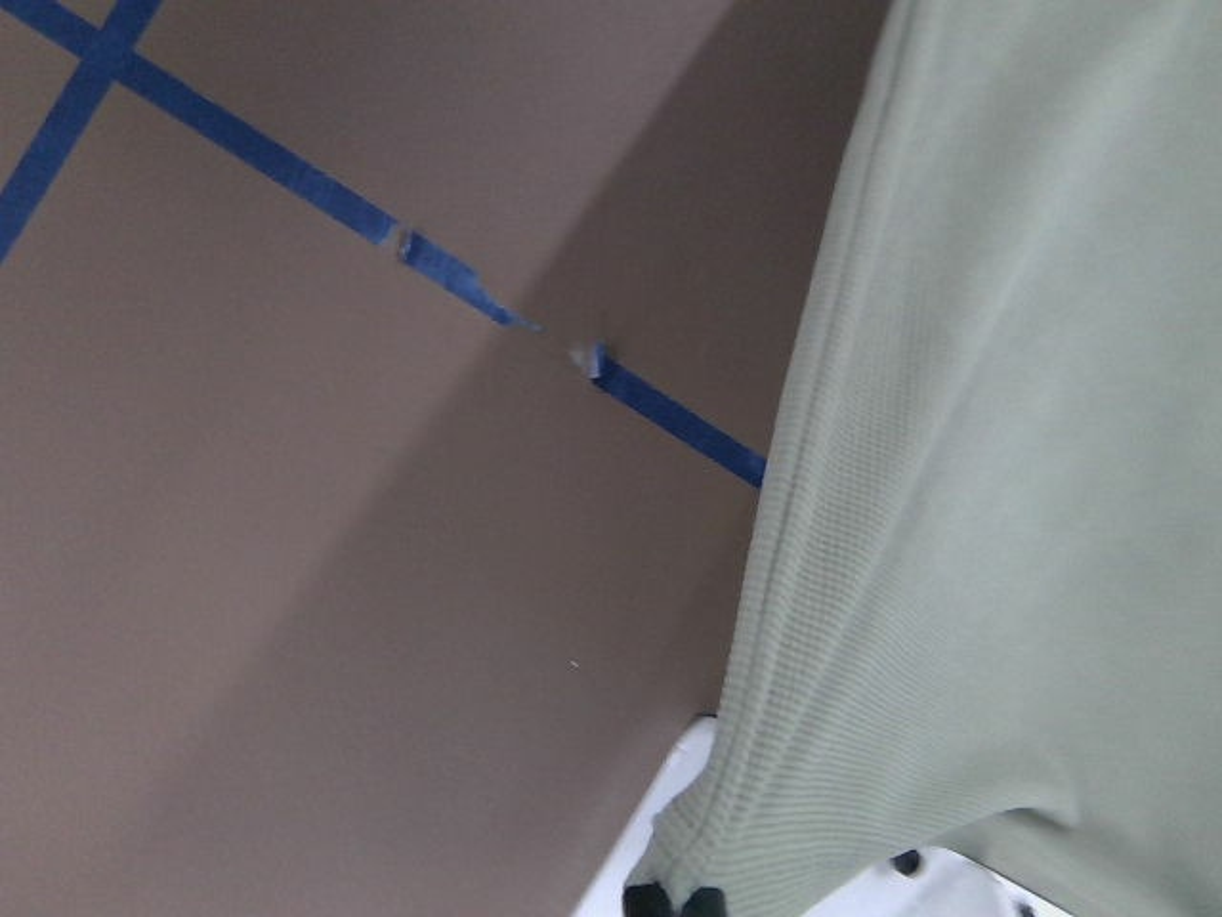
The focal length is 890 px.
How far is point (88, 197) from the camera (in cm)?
25.8
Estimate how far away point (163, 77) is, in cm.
25.7
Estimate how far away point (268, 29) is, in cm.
25.9
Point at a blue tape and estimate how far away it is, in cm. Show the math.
Location: (422, 253)
Endpoints: (404, 242), (535, 329)
Apparent size = sqrt((535 - 404)^2 + (329 - 242)^2) = 157 px
Physical size: about 4.8 cm
Distance from the camera = focal length * physical size / apparent size = 890 * 4.8 / 157 = 27.2 cm
